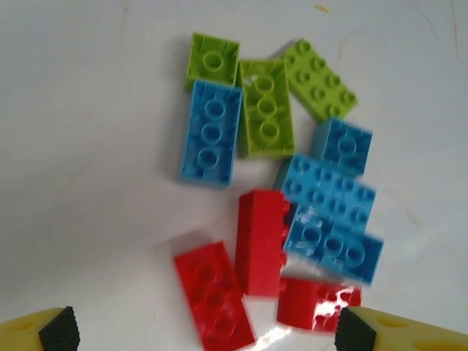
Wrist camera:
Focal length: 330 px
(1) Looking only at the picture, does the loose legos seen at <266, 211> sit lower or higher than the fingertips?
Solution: In the picture, the loose legos seen at <266, 211> appears higher than the fingertips.
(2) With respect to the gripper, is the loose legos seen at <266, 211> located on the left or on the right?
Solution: The lateral correction needed for the loose legos seen at <266, 211> is to the right.
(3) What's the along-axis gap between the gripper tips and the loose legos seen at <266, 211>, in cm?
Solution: The forward offset of the loose legos seen at <266, 211> from the gripper's fingertips along the gripper's axis is 10.3 cm.
